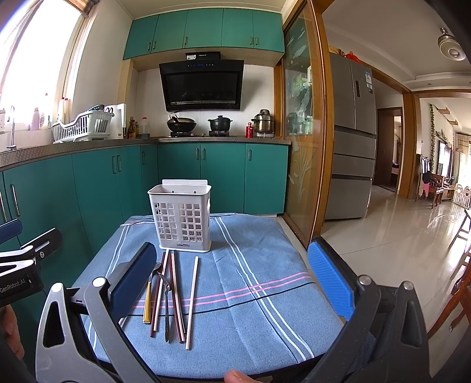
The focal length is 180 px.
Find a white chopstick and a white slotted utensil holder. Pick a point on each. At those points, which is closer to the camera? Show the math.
White chopstick: pixel (192, 298), depth ~ 28.1 cm
White slotted utensil holder: pixel (183, 218), depth ~ 40.2 cm
Depths: 28.1 < 40.2
Closer: white chopstick
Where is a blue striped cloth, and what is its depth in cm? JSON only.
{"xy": [250, 295], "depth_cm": 29.7}
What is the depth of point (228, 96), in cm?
183.7
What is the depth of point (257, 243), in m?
0.471
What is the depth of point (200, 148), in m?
1.608
